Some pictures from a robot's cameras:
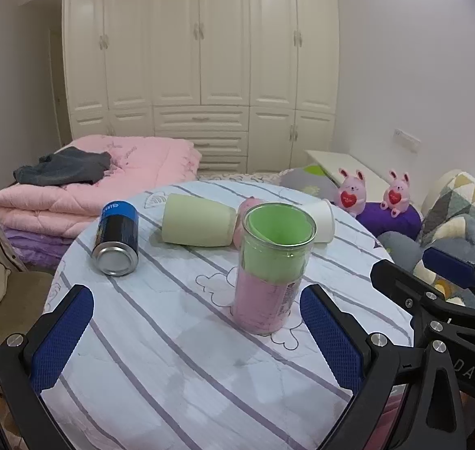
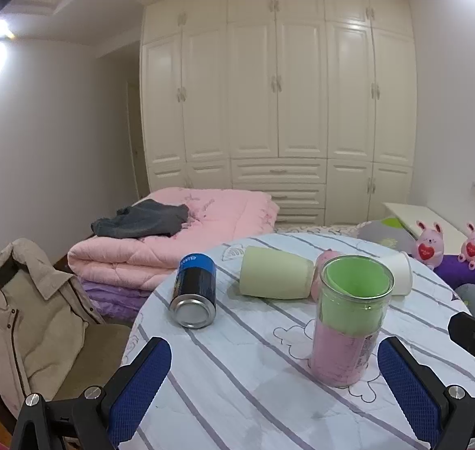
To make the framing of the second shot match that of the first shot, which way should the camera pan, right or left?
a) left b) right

b)

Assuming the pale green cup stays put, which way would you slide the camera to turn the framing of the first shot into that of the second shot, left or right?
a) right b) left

b)

